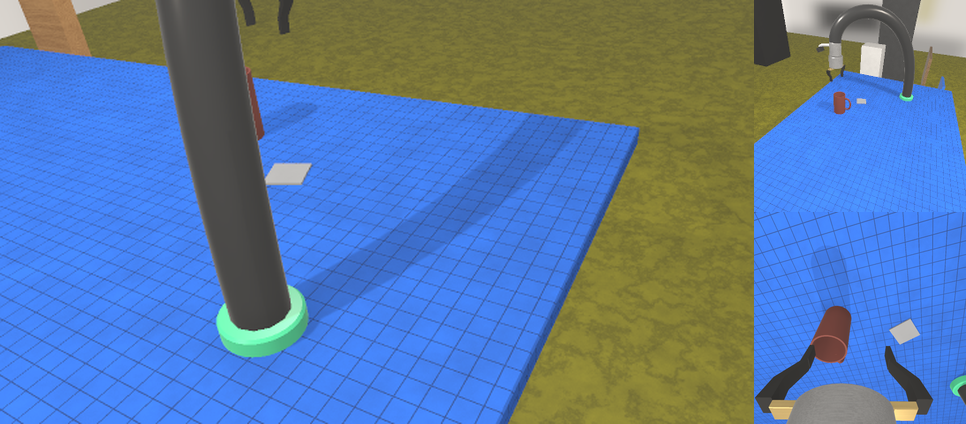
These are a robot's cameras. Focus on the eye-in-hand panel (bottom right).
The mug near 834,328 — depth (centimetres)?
Estimated at 25.0 centimetres.

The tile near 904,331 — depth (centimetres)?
Estimated at 35.8 centimetres.

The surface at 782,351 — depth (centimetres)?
Estimated at 40.3 centimetres.

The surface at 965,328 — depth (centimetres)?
Estimated at 35.4 centimetres.

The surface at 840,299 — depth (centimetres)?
Estimated at 31.8 centimetres.

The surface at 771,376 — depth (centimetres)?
Estimated at 46.1 centimetres.

